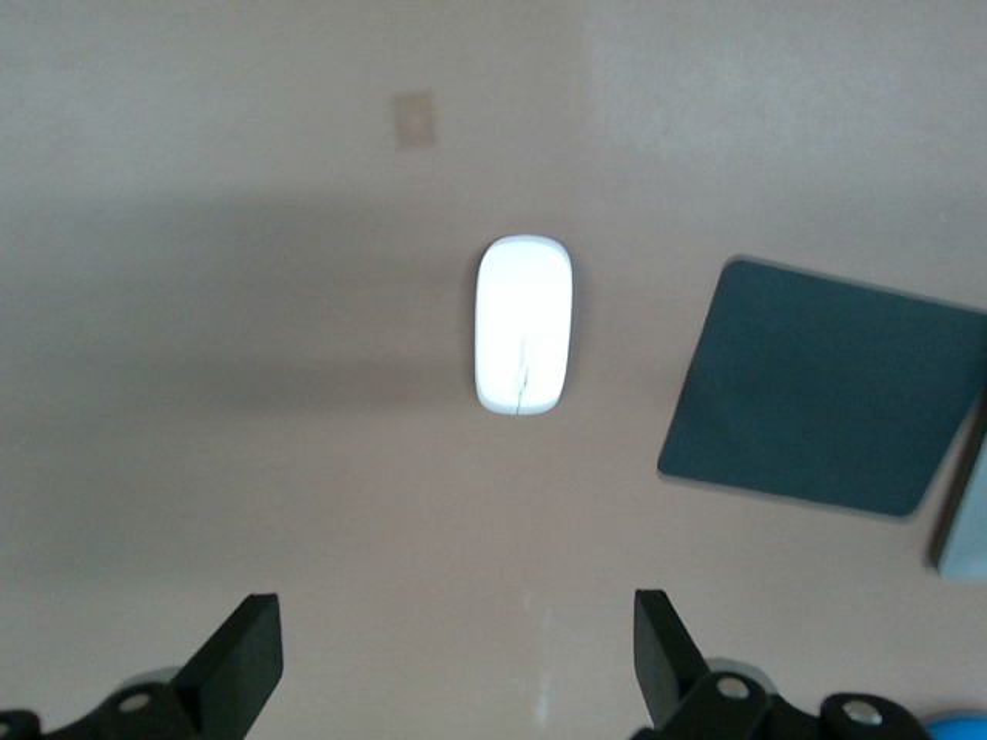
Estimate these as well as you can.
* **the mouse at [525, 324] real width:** 6 cm
